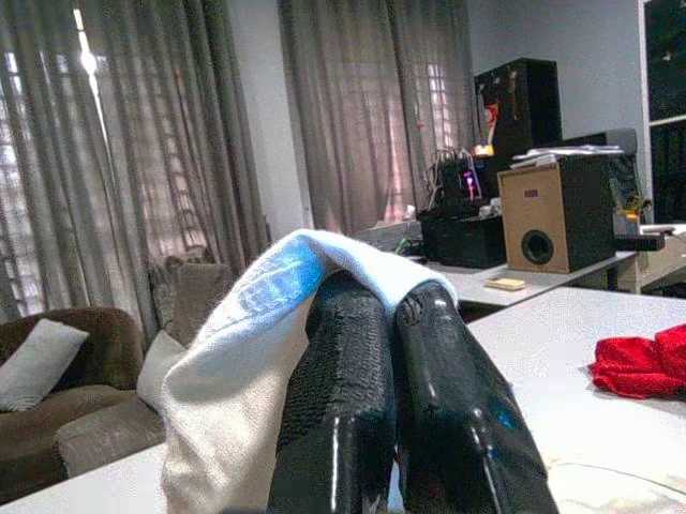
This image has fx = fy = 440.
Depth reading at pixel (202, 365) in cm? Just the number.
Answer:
10.3
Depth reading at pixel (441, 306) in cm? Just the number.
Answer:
7.7
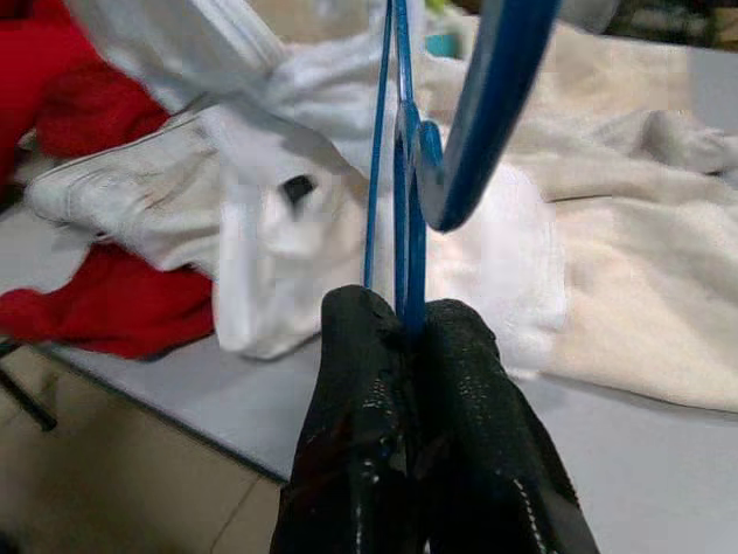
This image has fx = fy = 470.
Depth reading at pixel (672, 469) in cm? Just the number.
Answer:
21.5
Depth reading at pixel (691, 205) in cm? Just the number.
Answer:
29.2
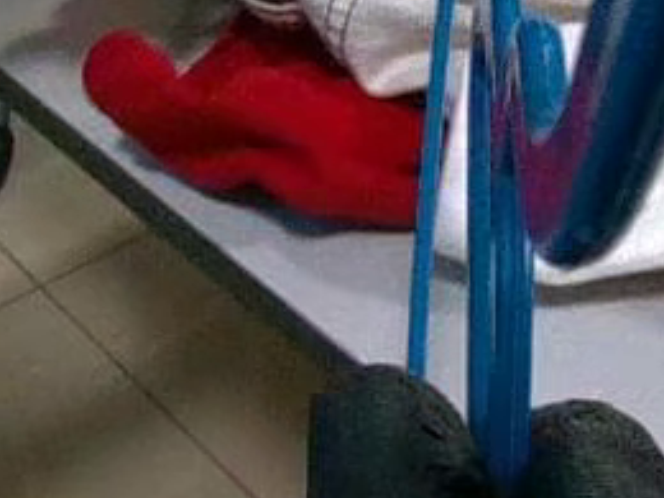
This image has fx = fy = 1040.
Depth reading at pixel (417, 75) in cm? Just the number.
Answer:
30.6
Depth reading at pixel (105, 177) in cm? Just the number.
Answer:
35.8
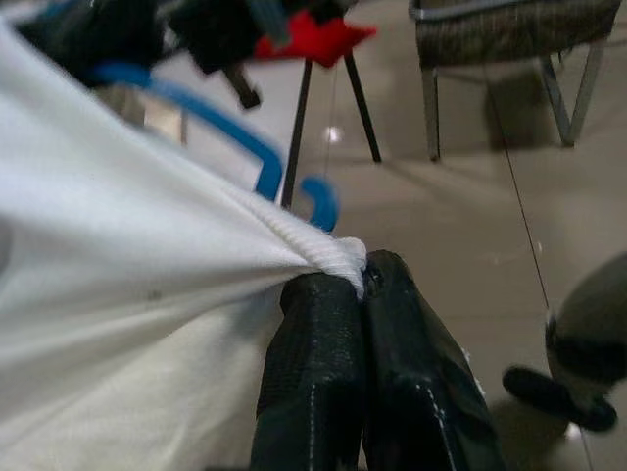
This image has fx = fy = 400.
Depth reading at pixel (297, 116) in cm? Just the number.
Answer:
39.0
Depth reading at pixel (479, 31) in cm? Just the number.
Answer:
86.1
